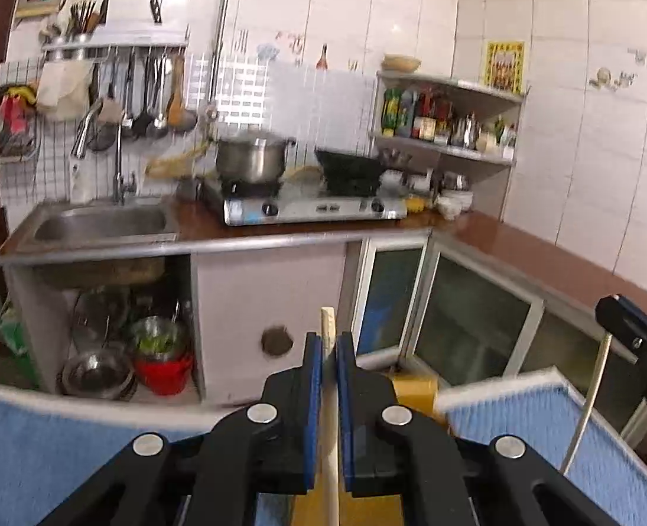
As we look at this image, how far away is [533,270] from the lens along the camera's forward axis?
1087 millimetres

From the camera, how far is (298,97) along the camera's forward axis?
1.536m

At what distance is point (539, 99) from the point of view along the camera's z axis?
141.1 cm

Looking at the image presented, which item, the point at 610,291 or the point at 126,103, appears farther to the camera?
the point at 126,103

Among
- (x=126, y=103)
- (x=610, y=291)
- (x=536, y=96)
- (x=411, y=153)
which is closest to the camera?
(x=610, y=291)

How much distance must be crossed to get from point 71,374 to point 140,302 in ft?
1.441

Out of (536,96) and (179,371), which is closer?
(179,371)

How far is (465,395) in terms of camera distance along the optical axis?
53.7 centimetres

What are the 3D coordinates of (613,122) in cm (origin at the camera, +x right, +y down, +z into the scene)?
(123.5, -58.9, 110.1)

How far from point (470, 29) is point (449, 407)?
205.4 cm

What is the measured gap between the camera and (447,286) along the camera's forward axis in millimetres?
1382

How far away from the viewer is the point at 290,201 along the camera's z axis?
3.854ft

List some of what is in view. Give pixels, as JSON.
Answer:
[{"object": "pale chopstick", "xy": [331, 499]}]

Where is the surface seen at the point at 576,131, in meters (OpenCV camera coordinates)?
(1.139, -0.584, 1.272)

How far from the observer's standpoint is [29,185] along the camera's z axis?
3.638 ft

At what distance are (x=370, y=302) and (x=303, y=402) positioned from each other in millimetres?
1369

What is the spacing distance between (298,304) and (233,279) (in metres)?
0.295

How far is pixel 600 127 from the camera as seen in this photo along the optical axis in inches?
45.91
